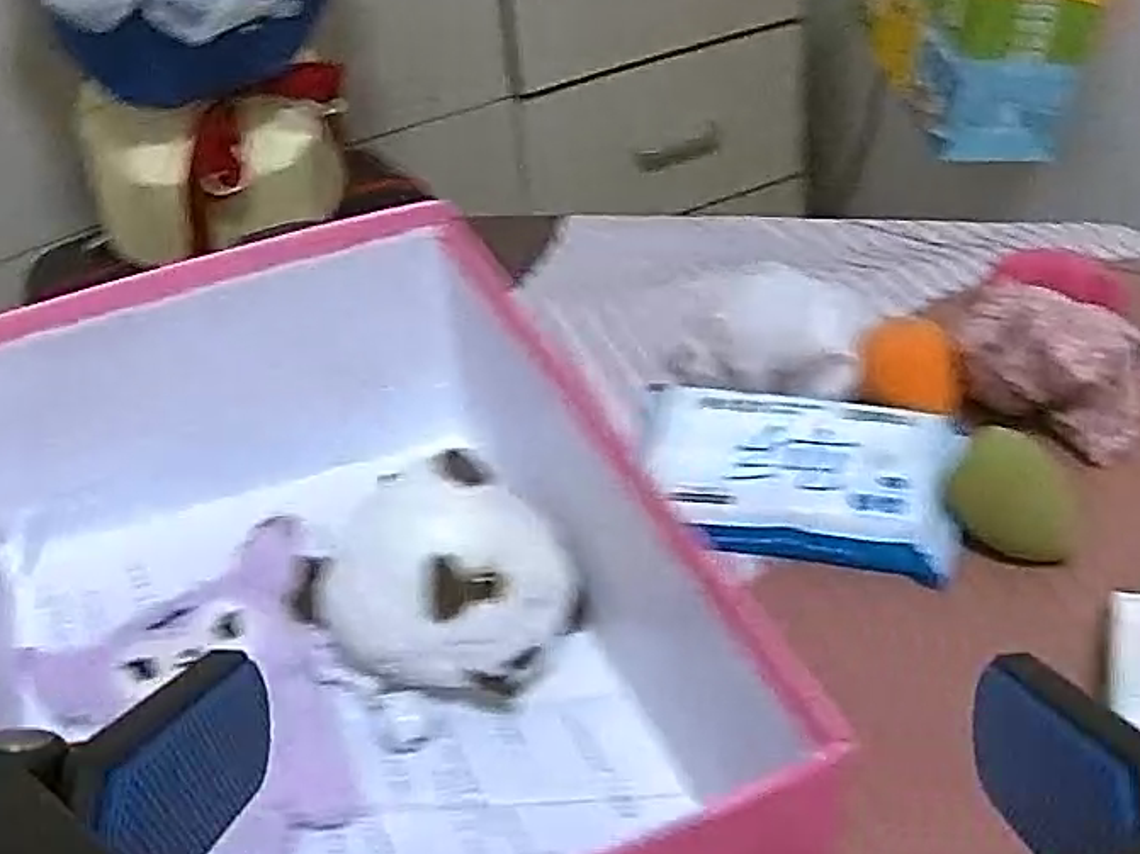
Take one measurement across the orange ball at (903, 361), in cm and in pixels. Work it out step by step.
True span ~ 4.3 cm
Edge pixels: (858, 356), (964, 370)
Apparent span = sqrt((964 - 858)**2 + (370 - 356)**2) = 107 px
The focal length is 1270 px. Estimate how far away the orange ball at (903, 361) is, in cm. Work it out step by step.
Depth = focal length * true span / apparent span = 1270 * 4.3 / 107 = 51.0 cm
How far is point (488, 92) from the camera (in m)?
1.177
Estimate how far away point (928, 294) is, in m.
0.594
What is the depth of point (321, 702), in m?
0.377
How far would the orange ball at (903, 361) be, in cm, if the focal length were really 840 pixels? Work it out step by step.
Depth = focal length * true span / apparent span = 840 * 4.3 / 107 = 33.8 cm
